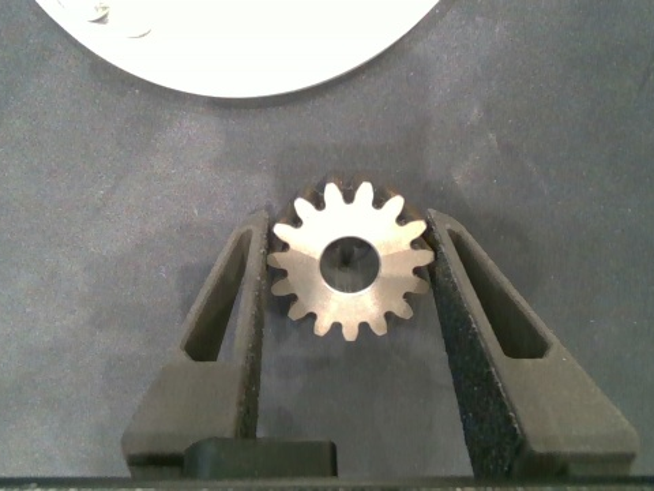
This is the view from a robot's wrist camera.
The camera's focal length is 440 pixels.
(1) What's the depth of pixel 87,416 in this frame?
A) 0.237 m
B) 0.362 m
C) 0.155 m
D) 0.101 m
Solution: C
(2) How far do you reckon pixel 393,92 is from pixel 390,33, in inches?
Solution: 0.6 in.
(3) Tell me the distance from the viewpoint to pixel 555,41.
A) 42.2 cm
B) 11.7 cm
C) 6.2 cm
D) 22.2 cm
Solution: B
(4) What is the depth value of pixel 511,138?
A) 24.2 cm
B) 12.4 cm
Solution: B
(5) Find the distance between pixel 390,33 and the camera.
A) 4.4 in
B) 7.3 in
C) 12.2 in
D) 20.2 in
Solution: A
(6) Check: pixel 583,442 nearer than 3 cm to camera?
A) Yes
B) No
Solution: B
